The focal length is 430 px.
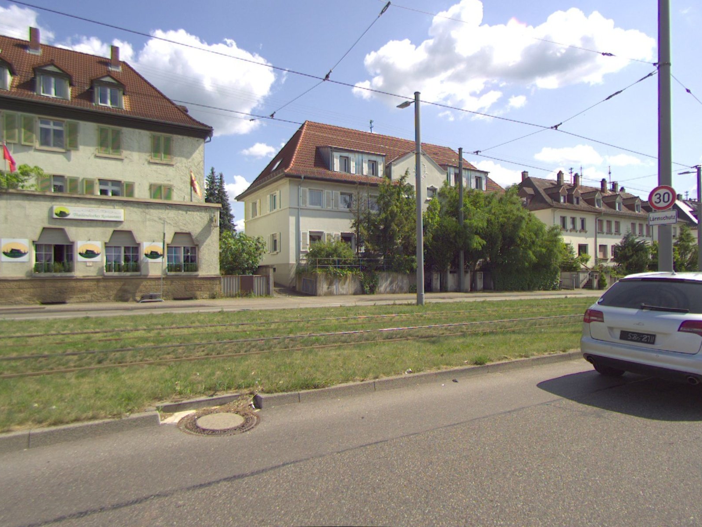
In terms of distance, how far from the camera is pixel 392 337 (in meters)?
8.68

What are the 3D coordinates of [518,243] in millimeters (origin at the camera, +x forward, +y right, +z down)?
(37822, 14578, -1681)

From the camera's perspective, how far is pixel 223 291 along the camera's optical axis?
2457 centimetres

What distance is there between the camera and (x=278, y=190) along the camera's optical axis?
32692mm

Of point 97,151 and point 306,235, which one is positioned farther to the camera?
point 306,235

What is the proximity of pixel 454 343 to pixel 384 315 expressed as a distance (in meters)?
5.86

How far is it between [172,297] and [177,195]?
8.02 meters

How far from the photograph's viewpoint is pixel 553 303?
713 inches

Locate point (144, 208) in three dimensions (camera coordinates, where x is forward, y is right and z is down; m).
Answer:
(22.26, -10.75, -2.74)

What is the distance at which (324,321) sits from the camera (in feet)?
36.7

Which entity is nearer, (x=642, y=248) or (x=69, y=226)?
(x=69, y=226)

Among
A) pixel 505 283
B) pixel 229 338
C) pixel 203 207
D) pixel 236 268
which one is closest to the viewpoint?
pixel 229 338

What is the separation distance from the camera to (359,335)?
903 centimetres

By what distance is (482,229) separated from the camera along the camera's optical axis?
34158 millimetres

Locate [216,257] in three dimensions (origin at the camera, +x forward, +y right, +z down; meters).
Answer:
(24.23, -7.60, -0.34)

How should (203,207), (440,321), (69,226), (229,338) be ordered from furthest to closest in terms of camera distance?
(203,207) > (69,226) > (440,321) > (229,338)

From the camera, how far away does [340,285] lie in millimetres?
28381

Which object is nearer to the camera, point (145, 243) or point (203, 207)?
point (145, 243)

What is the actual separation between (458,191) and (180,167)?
2016 cm

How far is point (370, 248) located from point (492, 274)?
11.8 m

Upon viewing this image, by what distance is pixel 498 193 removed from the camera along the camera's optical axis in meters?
36.8

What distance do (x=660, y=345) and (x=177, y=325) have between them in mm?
9550

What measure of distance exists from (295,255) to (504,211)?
16692 millimetres
